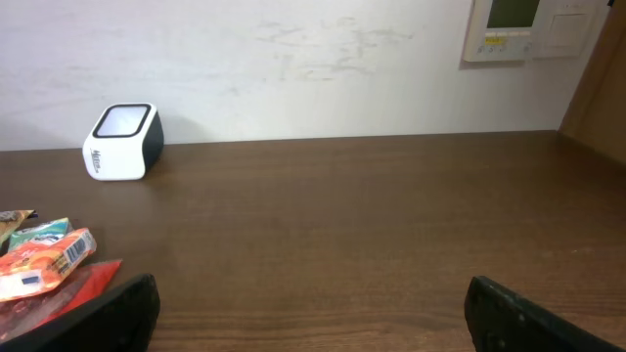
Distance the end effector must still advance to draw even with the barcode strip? ~6.1 in
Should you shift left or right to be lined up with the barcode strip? left
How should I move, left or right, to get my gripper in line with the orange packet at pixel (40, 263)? left
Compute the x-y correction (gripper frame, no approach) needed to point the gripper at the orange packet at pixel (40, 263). left by 8.4 in, down by 3.7 in
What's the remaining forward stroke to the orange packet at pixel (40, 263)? ~4.8 in
